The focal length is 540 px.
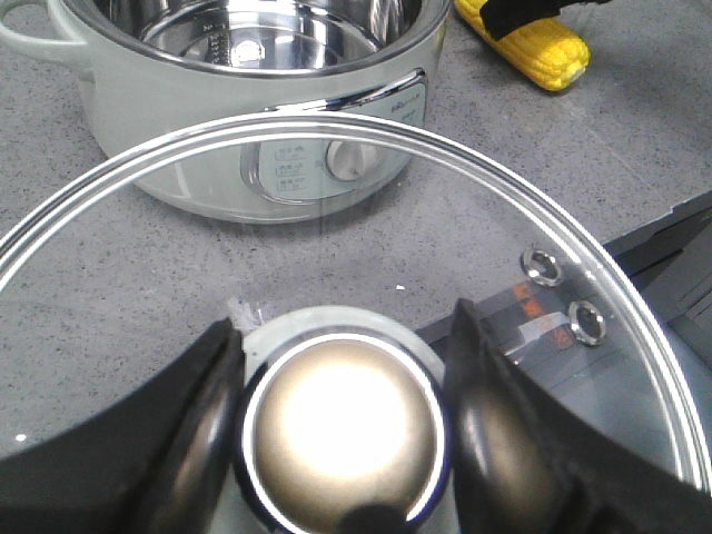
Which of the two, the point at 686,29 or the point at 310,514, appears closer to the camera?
the point at 310,514

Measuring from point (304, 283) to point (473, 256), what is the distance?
0.125 metres

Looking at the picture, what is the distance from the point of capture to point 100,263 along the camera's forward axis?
0.348 meters

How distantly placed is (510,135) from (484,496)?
0.418 meters

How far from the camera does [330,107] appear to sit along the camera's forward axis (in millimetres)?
291

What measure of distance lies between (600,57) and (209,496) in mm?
589

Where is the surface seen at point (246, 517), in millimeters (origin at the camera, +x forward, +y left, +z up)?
(101, 20, -51)

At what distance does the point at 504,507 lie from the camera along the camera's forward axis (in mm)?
85

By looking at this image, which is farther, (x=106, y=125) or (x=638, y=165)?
(x=638, y=165)

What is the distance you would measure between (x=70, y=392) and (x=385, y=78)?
241 millimetres

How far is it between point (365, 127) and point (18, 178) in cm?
29.8

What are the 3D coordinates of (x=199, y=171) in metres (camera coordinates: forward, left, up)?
(0.318, 0.092, 0.041)

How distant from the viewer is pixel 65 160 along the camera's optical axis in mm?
396

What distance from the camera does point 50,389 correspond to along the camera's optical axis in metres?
0.298

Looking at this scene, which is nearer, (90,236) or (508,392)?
(508,392)

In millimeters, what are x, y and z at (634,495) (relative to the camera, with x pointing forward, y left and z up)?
(65, -33, -30)

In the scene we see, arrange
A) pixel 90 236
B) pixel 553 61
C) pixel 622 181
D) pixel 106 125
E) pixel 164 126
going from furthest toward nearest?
pixel 553 61 → pixel 622 181 → pixel 90 236 → pixel 106 125 → pixel 164 126

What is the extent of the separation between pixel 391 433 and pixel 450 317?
0.842 ft

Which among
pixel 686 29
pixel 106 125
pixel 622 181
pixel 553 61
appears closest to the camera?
pixel 106 125

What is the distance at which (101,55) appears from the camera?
28.3 cm

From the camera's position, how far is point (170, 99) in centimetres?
28.4

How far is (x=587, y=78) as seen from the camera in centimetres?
53.6

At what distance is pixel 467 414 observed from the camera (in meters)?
0.104
